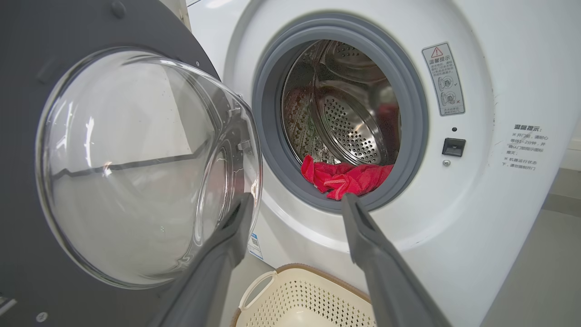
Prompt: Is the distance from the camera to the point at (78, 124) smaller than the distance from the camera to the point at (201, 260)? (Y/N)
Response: N

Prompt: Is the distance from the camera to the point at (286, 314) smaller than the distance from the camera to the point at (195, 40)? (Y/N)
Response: N

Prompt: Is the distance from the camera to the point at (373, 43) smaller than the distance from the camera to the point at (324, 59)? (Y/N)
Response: Y

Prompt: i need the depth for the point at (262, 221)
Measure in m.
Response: 0.622 metres

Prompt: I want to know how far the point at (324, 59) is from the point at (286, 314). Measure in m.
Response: 0.755 metres

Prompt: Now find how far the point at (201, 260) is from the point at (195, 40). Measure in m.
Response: 0.414 metres

